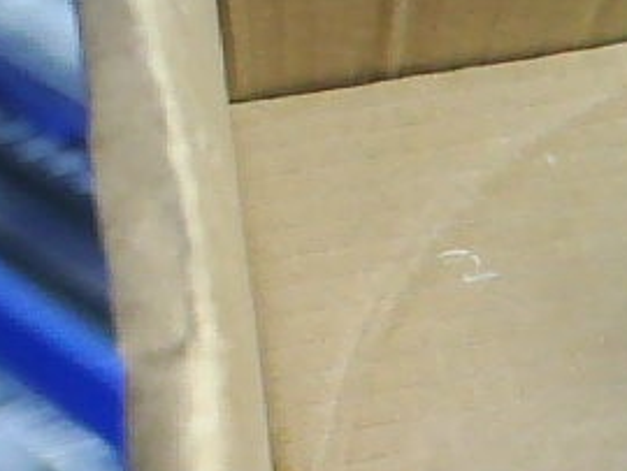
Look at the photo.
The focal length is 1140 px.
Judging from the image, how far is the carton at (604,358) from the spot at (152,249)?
0.21 meters
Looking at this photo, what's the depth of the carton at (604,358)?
0.29 meters
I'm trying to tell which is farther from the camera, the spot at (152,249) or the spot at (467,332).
the spot at (467,332)
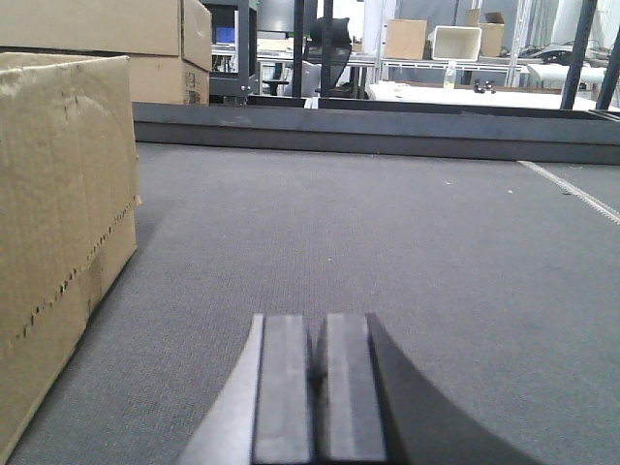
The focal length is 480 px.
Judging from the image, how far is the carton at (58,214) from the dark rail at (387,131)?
0.72 meters
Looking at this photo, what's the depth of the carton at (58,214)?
0.30 meters
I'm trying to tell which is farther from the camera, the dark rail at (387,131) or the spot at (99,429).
the dark rail at (387,131)
